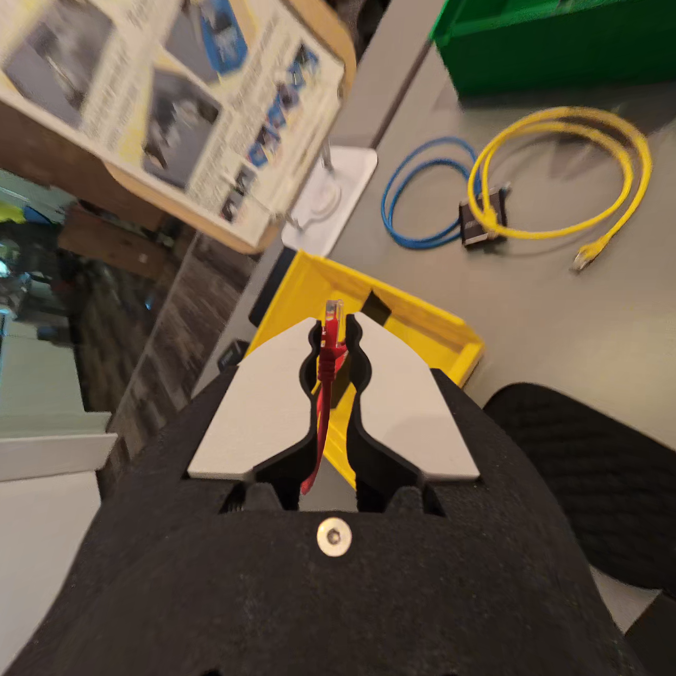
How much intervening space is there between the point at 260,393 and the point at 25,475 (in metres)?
3.67

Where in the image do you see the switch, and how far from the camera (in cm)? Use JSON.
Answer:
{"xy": [473, 229], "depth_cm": 37.3}

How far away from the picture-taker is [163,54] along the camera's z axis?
0.34 metres

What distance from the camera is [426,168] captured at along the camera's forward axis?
18.33 inches

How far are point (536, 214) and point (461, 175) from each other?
0.427ft

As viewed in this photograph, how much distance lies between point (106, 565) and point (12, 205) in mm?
6065

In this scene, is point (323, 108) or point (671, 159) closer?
point (671, 159)

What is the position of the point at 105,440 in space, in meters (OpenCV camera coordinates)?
(-2.222, 0.981, 2.710)

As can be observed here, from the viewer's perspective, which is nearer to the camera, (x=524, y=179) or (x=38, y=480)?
(x=524, y=179)

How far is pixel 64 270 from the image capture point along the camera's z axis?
4477 millimetres

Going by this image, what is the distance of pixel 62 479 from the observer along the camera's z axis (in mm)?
2549

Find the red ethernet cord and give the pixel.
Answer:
(331, 344)

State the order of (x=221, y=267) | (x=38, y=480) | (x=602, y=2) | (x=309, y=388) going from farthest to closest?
(x=38, y=480), (x=221, y=267), (x=602, y=2), (x=309, y=388)

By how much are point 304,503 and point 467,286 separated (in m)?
0.42

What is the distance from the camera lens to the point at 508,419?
0.32 meters

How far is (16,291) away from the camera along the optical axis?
4.27 m

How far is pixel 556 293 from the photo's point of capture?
0.33 metres

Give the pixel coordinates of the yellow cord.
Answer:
[559, 175]

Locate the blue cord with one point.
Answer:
[413, 205]

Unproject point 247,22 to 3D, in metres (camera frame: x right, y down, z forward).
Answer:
(-0.113, -0.393, 0.353)

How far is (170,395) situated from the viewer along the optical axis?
2.30 metres
